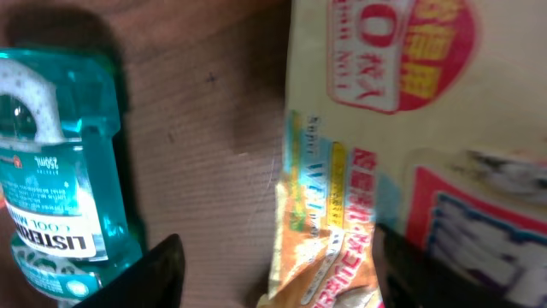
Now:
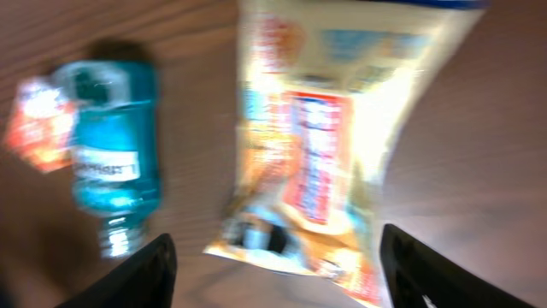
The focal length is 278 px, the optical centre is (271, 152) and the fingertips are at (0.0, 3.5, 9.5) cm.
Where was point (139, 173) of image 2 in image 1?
[96, 247]
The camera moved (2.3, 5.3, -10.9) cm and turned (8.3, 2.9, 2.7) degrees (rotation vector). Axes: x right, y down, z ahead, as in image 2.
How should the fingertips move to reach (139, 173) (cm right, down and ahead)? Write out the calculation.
In image 1: (96, 247)
Lens distortion: small
Corrected for the turn = (96, 247) rotated by (-8.3, -2.9, -2.7) degrees = (69, 309)
Disparity in y = 309 - 173 = 136 px
Pixels from centre = 309 - 152 = 157 px
Depth = (focal length × move down - pixels from centre × move ahead) / disparity = (278 × 5.3 - 157 × (-10.9)) / 136 = (1473.4 - (-1711.3)) / 136 = 3184.7 / 136 = 23.4 cm
Right of the camera = (x - centre x) × depth / focal length = (139 - 271) × 23.4 / 278 = -11.1 cm
Down from the camera = (y - centre y) × depth / focal length = (173 - 152) × 23.4 / 278 = 1.8 cm
Offset = (right, down, depth) - fingertips = (-11.1, 1.8, 23.4) - (0.0, 3.5, 9.5) = (-11.1, -1.7, 13.9) cm
Would the fingertips close on that exact spot? no
